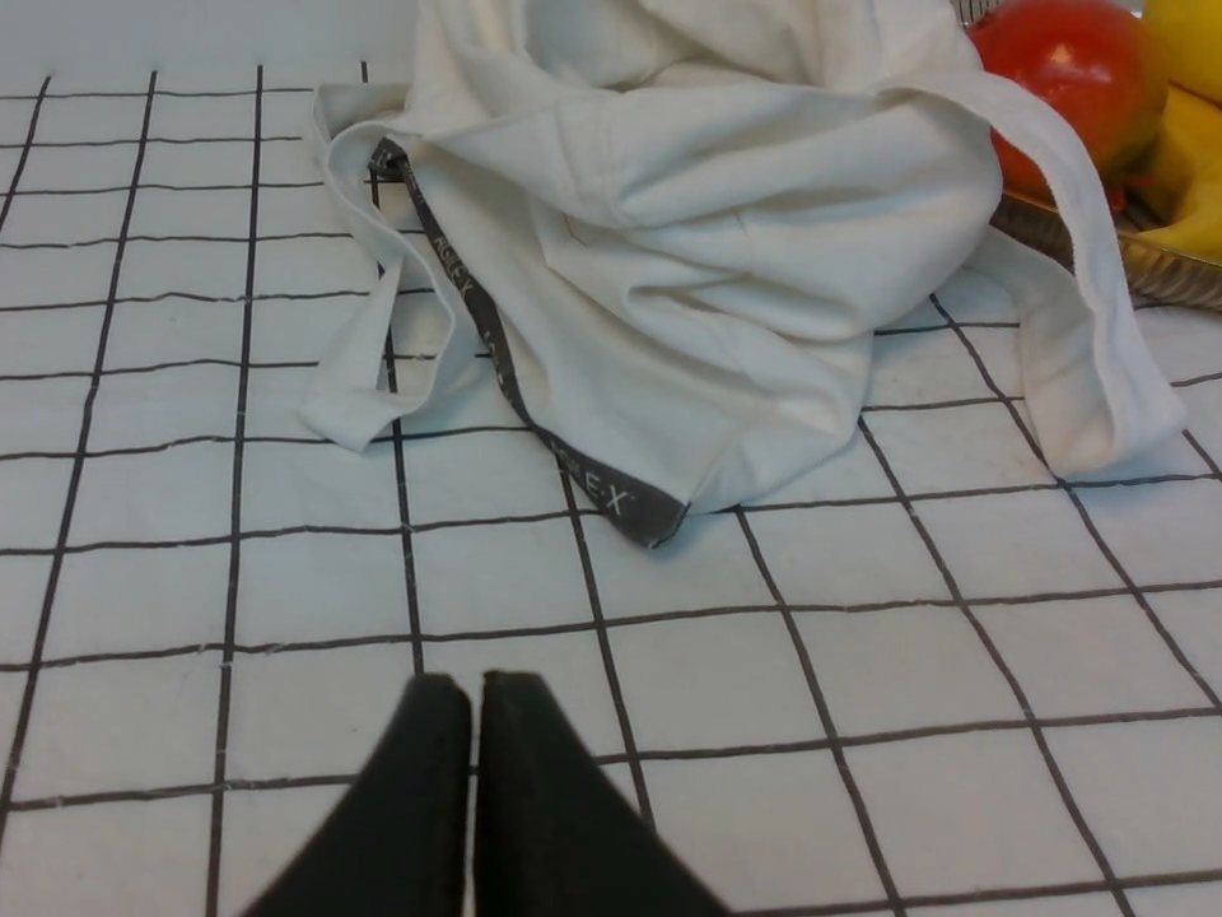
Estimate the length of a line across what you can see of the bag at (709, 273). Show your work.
Physical size ≈ 21.5 cm
Edge pixels: (381, 273), (1124, 273)
Size in pixels = 1124 − 381 = 743 px
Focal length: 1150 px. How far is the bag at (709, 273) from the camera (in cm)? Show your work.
Distance = focal length × physical size ÷ size in pixels = 1150 × 21.5 ÷ 743 = 33.3 cm
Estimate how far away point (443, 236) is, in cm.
39.4
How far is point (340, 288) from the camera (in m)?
0.40
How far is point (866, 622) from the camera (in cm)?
29.1
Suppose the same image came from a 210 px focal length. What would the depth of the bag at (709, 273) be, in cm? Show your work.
Distance = focal length × physical size ÷ size in pixels = 210 × 21.5 ÷ 743 = 6.1 cm
